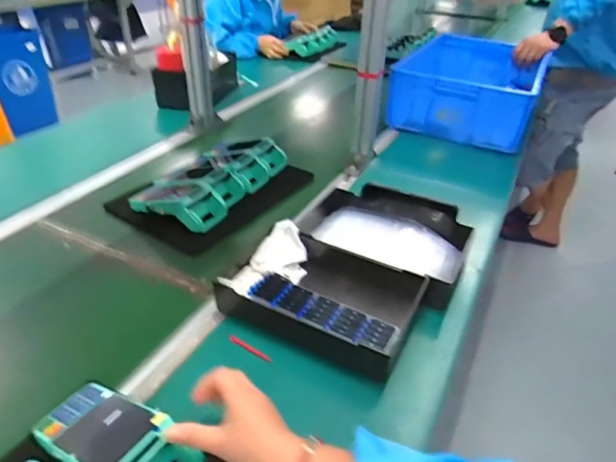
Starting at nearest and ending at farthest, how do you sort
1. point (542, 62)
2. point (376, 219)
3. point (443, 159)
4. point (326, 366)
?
point (326, 366) < point (376, 219) < point (443, 159) < point (542, 62)

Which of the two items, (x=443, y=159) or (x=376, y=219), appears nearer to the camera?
(x=376, y=219)

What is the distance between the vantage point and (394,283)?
2.174 ft

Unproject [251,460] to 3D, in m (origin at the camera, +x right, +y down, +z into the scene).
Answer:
(-0.048, 0.197, 0.391)

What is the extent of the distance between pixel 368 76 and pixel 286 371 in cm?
59.6

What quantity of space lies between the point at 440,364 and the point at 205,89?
0.848m

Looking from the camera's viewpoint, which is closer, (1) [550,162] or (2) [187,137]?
(2) [187,137]

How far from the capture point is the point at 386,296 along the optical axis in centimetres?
66.7

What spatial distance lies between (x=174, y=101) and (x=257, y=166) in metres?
0.450

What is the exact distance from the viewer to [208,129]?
1.164 meters

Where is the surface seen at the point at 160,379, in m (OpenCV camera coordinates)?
(-0.178, 0.179, 0.550)

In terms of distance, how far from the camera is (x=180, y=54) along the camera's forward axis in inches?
45.92

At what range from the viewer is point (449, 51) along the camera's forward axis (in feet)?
4.691

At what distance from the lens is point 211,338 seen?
601 millimetres

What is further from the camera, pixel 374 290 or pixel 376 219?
pixel 376 219

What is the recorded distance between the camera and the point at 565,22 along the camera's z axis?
50.03 inches

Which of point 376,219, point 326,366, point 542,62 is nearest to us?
point 326,366

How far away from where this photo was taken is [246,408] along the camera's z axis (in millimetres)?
409

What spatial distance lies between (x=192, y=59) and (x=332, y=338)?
2.720 feet

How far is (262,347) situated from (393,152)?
2.511 feet

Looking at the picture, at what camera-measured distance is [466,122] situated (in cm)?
109.8

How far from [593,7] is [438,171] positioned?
72.2cm

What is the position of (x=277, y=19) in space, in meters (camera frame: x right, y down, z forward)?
(-0.125, -0.853, 1.839)
